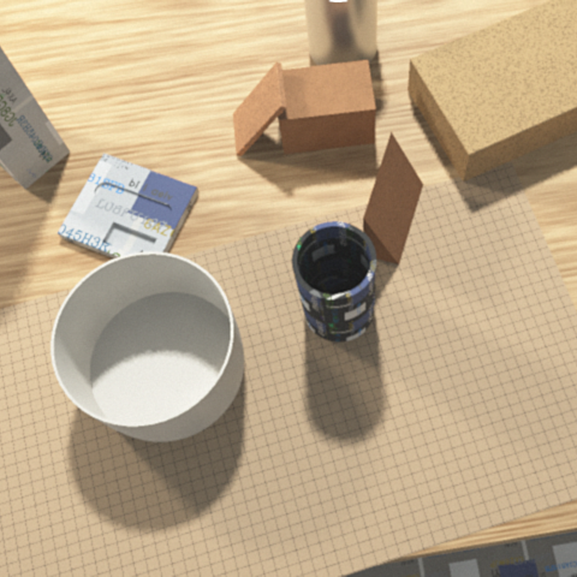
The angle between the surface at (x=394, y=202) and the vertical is 23 deg.
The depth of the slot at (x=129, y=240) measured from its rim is 0.6 cm.
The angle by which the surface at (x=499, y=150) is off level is 90 deg.
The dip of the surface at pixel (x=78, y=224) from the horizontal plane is 0 deg.
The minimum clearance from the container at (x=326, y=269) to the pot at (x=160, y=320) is 5.6 cm.
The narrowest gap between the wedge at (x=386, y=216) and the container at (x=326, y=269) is 2.4 cm.
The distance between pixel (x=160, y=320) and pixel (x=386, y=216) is 22.2 cm.
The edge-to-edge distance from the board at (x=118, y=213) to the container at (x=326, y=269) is 13.7 cm.
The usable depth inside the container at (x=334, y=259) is 10.9 cm.
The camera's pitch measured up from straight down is 22 deg.
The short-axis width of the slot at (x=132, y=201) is 1.9 cm.
